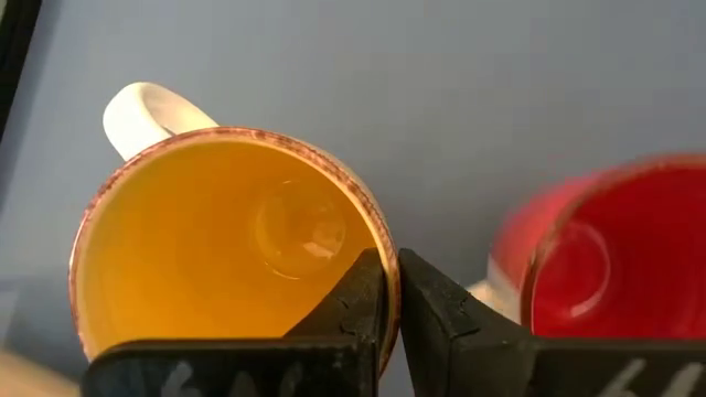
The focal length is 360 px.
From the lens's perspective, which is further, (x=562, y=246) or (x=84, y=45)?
(x=84, y=45)

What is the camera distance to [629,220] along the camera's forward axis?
163 mm

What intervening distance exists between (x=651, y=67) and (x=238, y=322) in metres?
0.236

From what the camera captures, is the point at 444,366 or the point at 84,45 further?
the point at 84,45

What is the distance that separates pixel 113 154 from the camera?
240mm

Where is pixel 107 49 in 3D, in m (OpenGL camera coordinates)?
(-0.171, 0.105, -0.242)

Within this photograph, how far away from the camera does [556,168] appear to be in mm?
194

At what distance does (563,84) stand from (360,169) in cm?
12.1

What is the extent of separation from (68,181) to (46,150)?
2.9 centimetres

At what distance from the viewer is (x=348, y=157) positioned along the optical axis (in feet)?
0.700

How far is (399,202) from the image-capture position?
0.208 meters

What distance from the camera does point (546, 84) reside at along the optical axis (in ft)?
0.642

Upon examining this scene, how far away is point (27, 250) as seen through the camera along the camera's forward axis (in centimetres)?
25.1

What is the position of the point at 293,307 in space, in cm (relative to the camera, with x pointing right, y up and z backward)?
(-2.4, -4.1, -13.8)

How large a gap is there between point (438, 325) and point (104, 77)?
0.920 feet

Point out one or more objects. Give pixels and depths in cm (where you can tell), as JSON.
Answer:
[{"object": "white handle", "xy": [154, 110]}, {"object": "orange mug", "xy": [221, 254], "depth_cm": 13.4}]

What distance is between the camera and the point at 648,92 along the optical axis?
0.187m

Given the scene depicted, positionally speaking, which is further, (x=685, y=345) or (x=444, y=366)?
(x=444, y=366)
